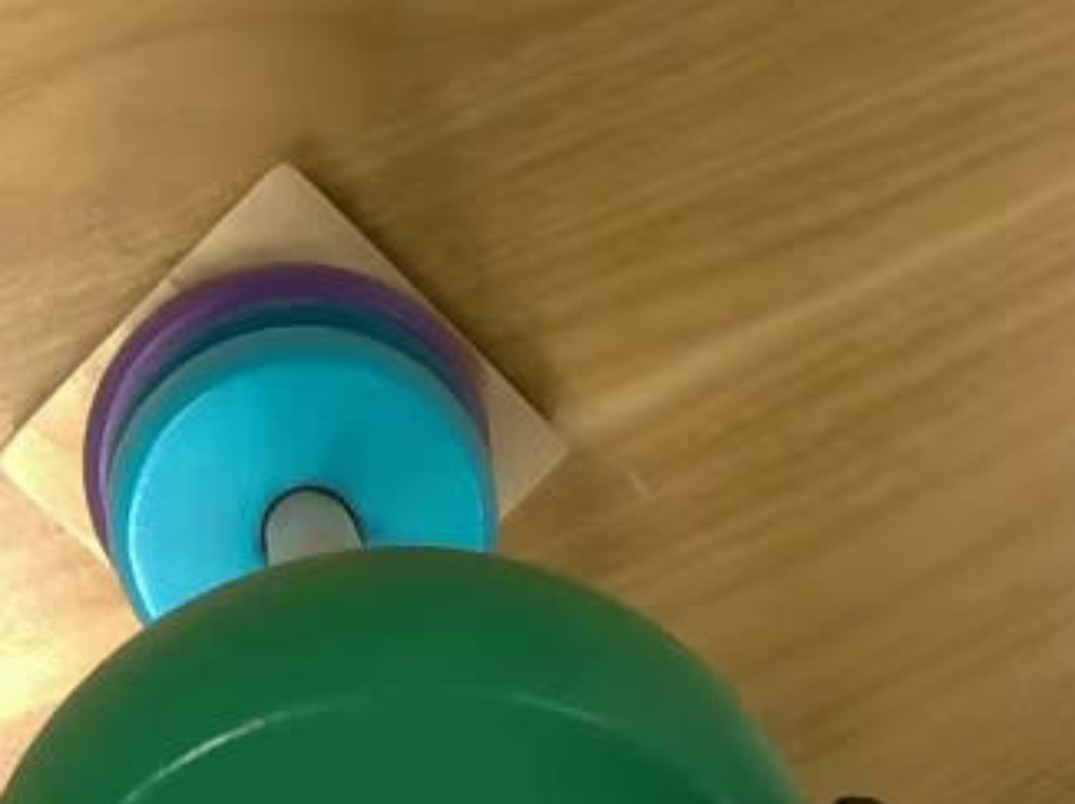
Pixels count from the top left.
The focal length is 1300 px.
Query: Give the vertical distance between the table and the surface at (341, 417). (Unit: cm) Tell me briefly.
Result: The surface at (341, 417) is 7.7 centimeters above the table.
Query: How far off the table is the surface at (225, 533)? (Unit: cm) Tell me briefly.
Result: Relative to the table, the height of the surface at (225, 533) is 7.8 centimeters.
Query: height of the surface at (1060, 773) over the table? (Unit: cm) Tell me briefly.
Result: Relative to the table, the height of the surface at (1060, 773) is 0.0 centimeters.
